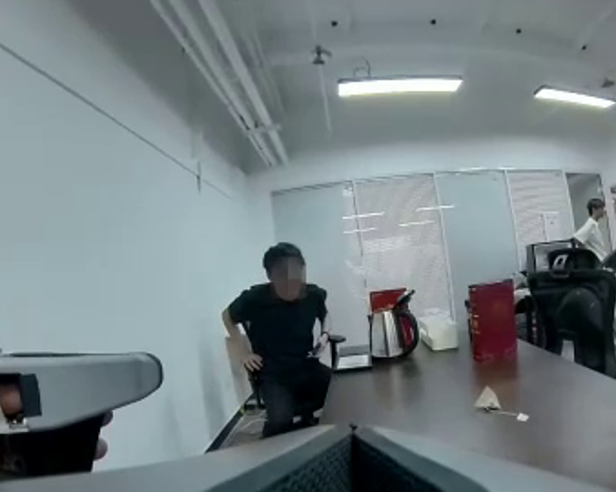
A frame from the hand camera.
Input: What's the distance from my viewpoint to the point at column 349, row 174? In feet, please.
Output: 12.0
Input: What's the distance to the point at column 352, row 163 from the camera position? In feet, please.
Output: 12.0
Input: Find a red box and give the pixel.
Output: column 492, row 317
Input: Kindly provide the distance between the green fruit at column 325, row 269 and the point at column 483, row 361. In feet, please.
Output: Not in view.
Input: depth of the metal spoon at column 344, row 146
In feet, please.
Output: Not in this picture.
